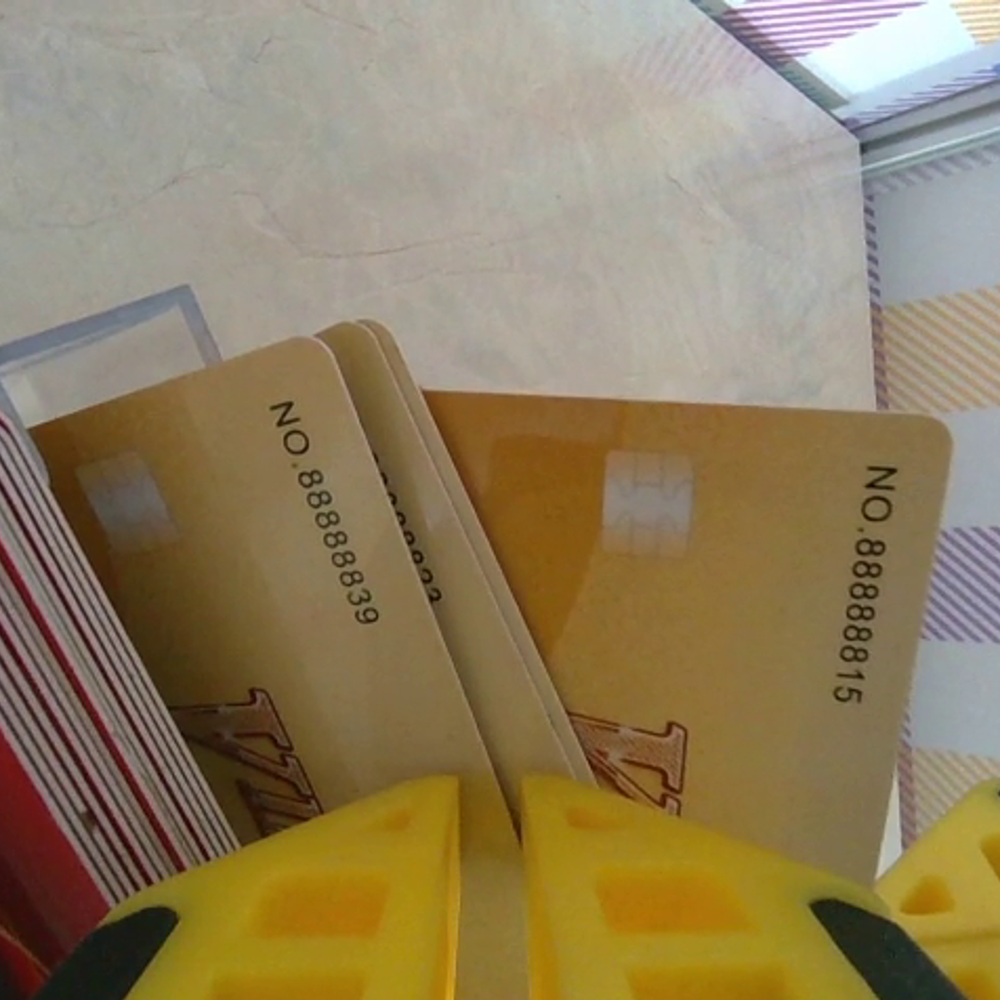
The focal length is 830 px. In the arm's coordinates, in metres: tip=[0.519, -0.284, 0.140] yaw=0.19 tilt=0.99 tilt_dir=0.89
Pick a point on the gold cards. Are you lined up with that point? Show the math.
Gold cards: pixel (704, 610)
Going straight down, the gripper lands at: (488, 818)
Gap right in the image ≈ 0.006 m
Gap up in the image ≈ 0.023 m
Image right, in the arm's axes = (cos(yaw), sin(yaw)) = (cos(0.19), sin(0.19)) = (0.982, 0.189)
Image up, in the arm's axes = (-sin(yaw), cos(yaw)) = (-0.189, 0.982)
Move = gap right × image right + gap up × image up = 0.006 × (0.982, 0.189) + 0.023 × (-0.189, 0.982) = (0.002, 0.024) m
Goal = tip + move = (0.519, -0.284) + (0.002, 0.024) = (0.521, -0.260) m
Distance to move = √(0.002² + 0.024²) = 0.024 m
Lined up (within 0.02 m)? 0.024 ≥ 0.02, so no
